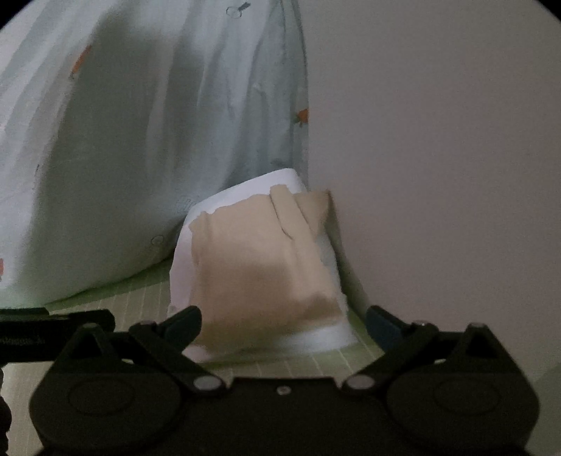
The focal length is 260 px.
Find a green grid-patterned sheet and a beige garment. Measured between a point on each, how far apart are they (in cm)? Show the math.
Green grid-patterned sheet: at (139, 298), depth ≈ 45.9 cm
Beige garment: at (263, 282), depth ≈ 32.7 cm
Difference across the image ≈ 27.2 cm
Depth difference = 45.9 - 32.7 = 13.2 cm
Straight-line distance = √(difference across the image² + depth difference²) = √(27.2² + 13.2²) = 30.2 cm
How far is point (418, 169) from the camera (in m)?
0.212
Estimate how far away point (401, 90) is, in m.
0.197
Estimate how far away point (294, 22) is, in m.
0.298
